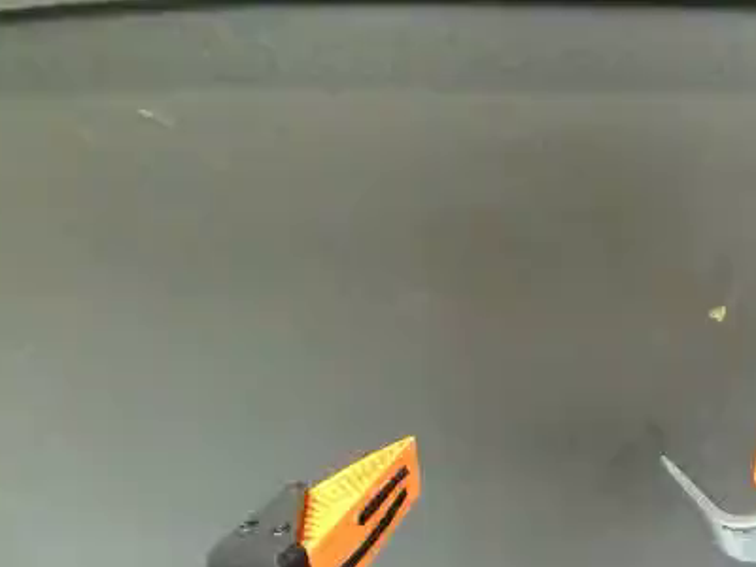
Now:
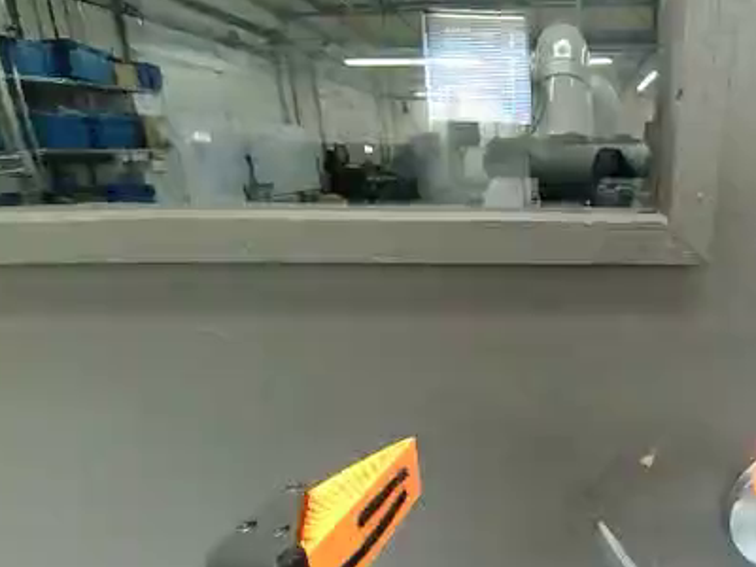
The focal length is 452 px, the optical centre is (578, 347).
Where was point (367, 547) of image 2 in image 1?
on the gripper
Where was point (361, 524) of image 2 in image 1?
on the gripper
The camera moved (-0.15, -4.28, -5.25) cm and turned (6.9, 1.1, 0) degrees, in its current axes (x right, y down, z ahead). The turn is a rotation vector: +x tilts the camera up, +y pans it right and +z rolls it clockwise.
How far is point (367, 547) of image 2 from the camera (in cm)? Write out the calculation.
In image 1: it moves with the camera, so can't triangulate
Depth by eye ≈ 15.0 cm
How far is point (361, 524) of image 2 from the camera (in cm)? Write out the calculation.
In image 1: it moves with the camera, so can't triangulate
Depth by eye ≈ 14.5 cm
